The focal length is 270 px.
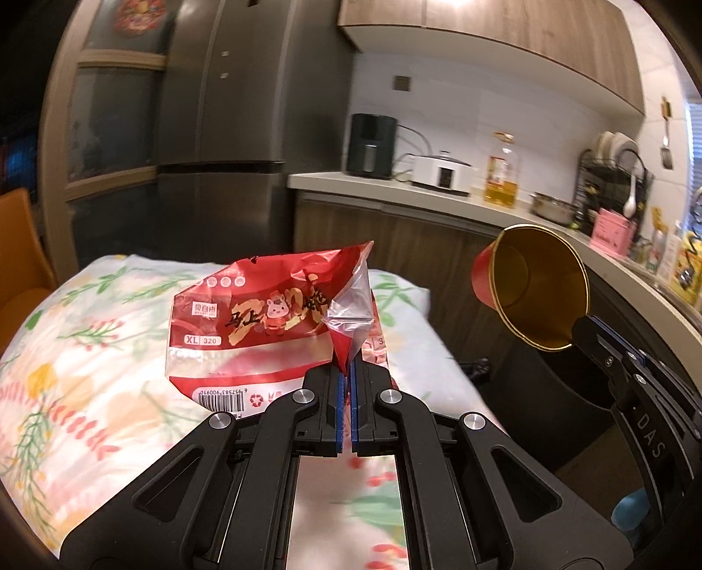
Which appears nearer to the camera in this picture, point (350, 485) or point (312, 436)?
point (312, 436)

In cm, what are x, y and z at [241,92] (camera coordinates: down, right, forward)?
(-64.1, -36.7, 69.9)

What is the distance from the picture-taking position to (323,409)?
0.252 feet

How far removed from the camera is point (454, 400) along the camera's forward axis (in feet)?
0.88

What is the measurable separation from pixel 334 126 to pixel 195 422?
4.224 ft

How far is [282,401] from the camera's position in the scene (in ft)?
0.24

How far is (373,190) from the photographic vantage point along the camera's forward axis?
2.758 feet

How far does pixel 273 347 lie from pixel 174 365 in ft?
0.20

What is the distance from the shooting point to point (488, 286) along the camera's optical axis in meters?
0.13

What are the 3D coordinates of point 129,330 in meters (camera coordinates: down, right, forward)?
(0.071, -0.303, 0.272)

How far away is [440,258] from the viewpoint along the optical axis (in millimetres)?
868

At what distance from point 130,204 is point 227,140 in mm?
637

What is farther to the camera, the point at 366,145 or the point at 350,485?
the point at 366,145

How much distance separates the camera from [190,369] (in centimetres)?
12.1

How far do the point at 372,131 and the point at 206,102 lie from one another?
71.7 cm

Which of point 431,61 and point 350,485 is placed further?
point 431,61

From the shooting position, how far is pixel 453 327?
0.95 m

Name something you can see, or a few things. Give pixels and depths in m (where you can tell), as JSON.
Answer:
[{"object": "red plastic wrapper", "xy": [263, 324], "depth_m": 0.136}, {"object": "floral cloth", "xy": [88, 386]}]
